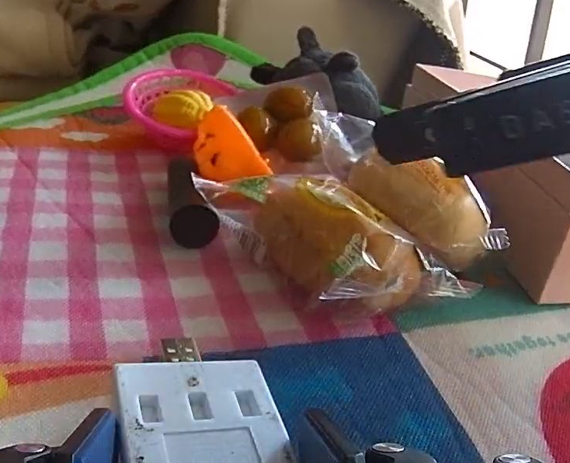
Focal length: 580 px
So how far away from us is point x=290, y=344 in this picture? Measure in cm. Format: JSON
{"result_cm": 22.6}
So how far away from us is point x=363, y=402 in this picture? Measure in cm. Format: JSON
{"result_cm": 20.4}
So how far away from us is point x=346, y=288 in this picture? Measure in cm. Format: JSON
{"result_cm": 22.7}
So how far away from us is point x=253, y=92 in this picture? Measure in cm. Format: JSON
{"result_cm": 35.4}
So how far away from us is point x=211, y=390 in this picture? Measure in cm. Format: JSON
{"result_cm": 14.8}
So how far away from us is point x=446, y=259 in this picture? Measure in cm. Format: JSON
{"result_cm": 25.5}
